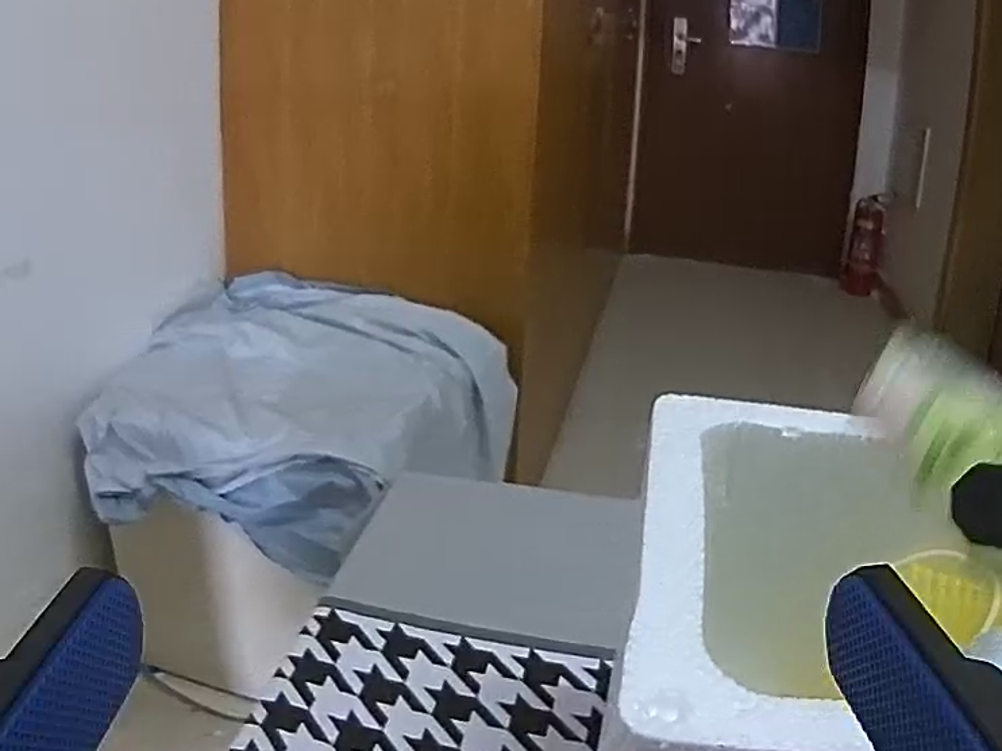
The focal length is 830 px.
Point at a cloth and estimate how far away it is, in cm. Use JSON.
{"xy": [276, 404], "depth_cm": 117.4}
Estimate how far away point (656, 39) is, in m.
3.556
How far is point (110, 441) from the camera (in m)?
1.108
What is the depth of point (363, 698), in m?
0.359
